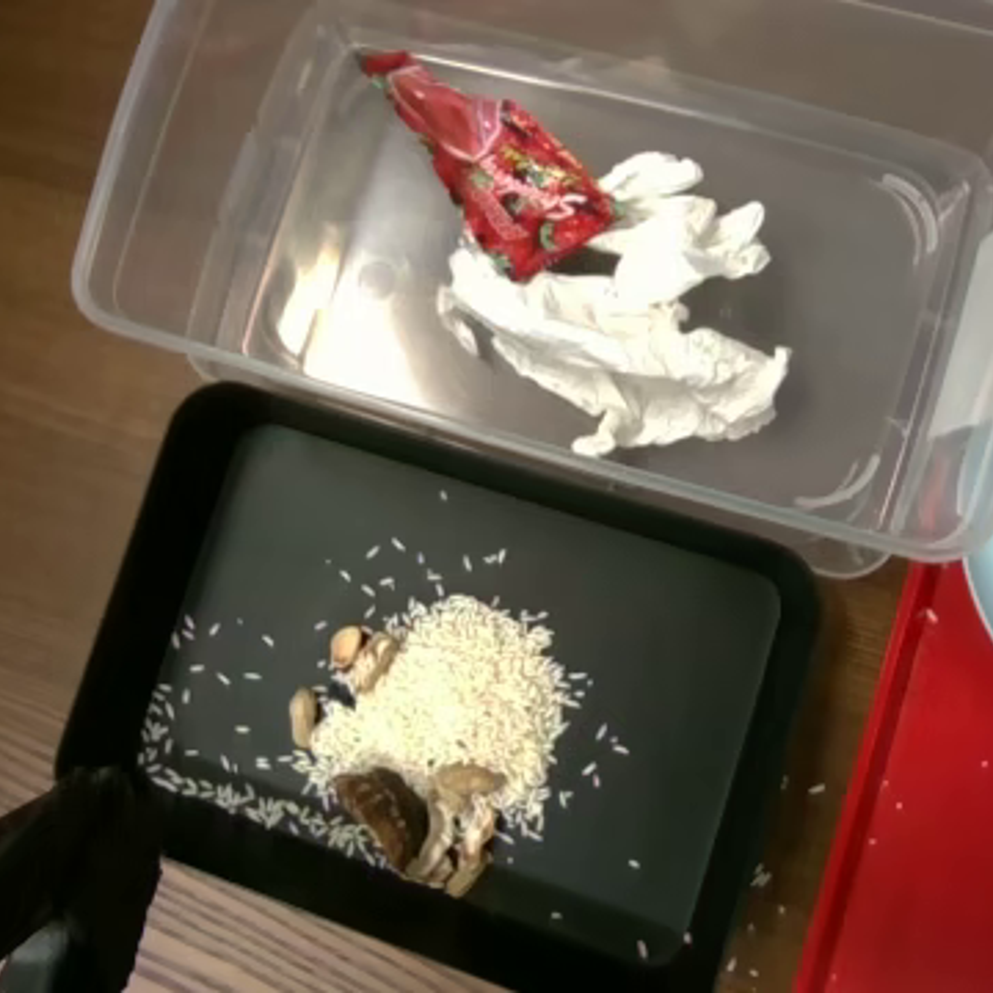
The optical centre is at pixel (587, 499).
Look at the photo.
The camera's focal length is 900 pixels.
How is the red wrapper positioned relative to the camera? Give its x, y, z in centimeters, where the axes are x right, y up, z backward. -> (-1.9, 11.8, -36.2)
